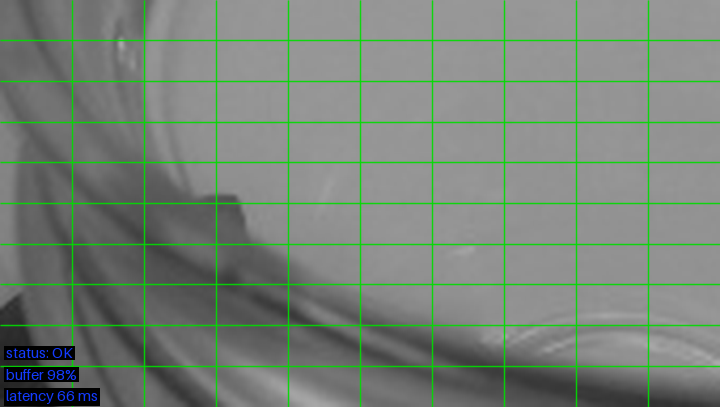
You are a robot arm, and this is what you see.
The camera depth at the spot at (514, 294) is 220 millimeters.
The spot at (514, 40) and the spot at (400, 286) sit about 76 millimeters from each other.
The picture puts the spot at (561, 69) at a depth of 244 millimeters.
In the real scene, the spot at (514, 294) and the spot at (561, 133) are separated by 46 millimeters, point to point.
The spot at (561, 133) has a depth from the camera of 237 millimeters.
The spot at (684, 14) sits 245 millimeters from the camera.
